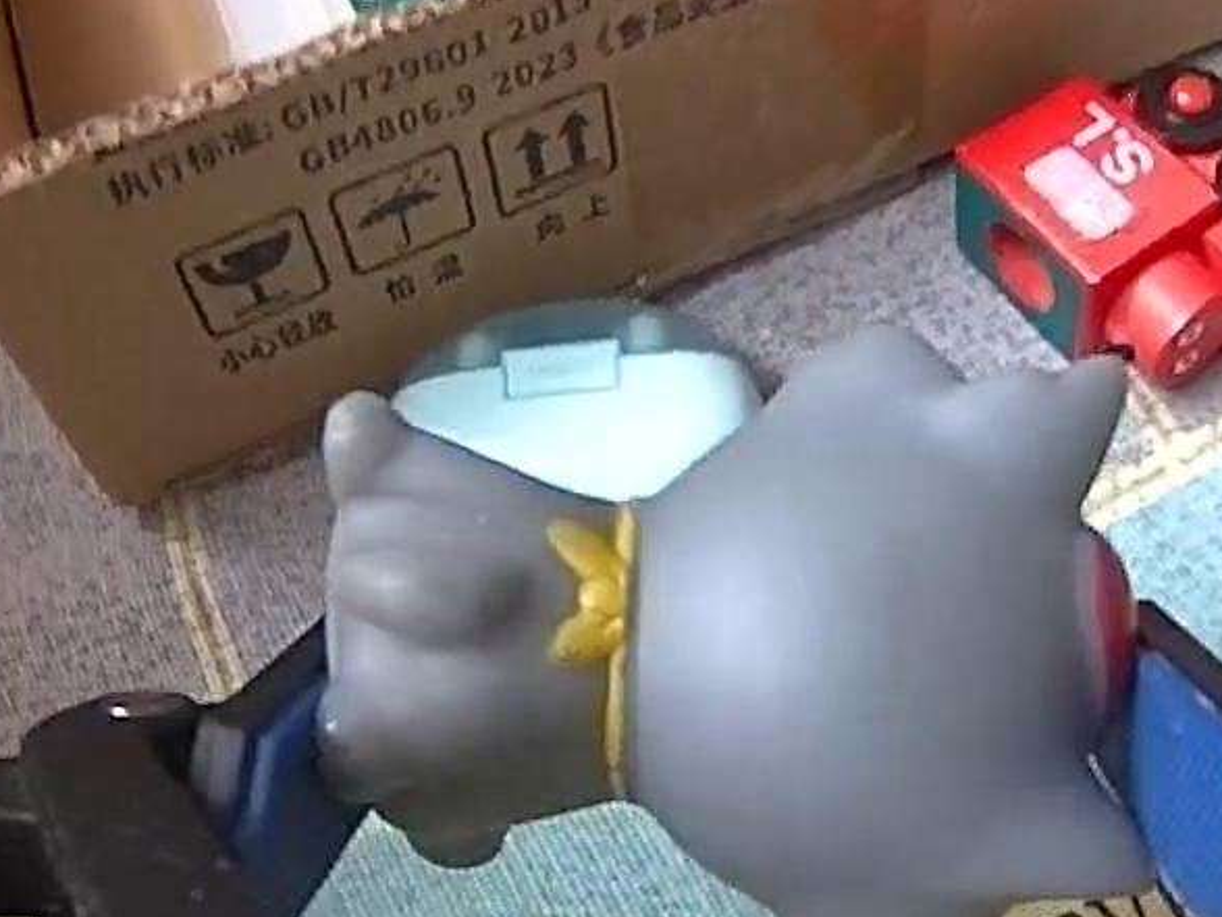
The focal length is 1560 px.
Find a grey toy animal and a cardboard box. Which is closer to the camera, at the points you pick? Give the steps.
Grey toy animal: at (848, 660), depth ~ 12.2 cm
Cardboard box: at (628, 107), depth ~ 23.3 cm
Depths: 12.2 < 23.3
Closer: grey toy animal
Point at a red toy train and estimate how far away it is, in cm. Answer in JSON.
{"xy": [1160, 238], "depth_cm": 24.2}
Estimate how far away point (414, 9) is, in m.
0.20
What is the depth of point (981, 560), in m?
0.13
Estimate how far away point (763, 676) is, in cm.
12.2
